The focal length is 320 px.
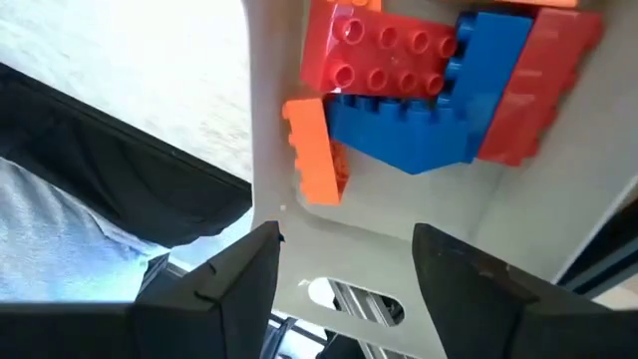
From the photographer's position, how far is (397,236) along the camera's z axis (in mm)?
230

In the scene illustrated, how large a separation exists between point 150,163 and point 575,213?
285 mm

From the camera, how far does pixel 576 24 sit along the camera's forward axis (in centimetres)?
11.9

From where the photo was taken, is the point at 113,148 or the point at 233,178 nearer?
the point at 233,178

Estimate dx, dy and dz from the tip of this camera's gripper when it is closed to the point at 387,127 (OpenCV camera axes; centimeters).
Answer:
(1.9, -4.0, 2.7)

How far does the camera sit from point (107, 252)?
452 mm

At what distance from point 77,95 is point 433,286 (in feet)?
0.945

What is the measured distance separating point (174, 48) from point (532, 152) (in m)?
0.210

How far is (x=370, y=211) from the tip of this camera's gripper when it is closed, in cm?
12.0

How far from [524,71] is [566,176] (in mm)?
45

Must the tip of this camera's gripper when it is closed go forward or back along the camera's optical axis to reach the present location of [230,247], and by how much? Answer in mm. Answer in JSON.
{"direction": "back", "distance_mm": 30}

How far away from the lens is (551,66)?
0.416 feet

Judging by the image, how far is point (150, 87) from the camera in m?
0.227

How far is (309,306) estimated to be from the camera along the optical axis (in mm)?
189

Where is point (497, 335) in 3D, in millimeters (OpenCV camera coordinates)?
(38, 33, 66)

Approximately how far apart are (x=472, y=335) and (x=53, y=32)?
0.985 ft

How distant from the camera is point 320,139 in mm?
168

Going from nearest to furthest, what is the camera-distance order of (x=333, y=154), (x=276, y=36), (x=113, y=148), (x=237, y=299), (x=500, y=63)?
(x=237, y=299) < (x=500, y=63) < (x=276, y=36) < (x=333, y=154) < (x=113, y=148)

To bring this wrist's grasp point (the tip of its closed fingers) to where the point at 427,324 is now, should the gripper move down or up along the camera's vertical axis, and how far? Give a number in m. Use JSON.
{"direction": "down", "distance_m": 0.063}

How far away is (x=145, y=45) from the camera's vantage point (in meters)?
0.209

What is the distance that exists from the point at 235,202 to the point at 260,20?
0.174m

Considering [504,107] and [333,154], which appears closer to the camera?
[504,107]

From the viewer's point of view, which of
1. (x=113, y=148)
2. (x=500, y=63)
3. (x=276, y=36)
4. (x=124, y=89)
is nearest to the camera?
(x=500, y=63)

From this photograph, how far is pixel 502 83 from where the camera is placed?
0.133 m

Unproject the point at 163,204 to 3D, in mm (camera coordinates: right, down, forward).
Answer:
(-156, 27, 330)

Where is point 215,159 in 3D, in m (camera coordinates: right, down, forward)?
(-0.077, -0.015, 0.247)
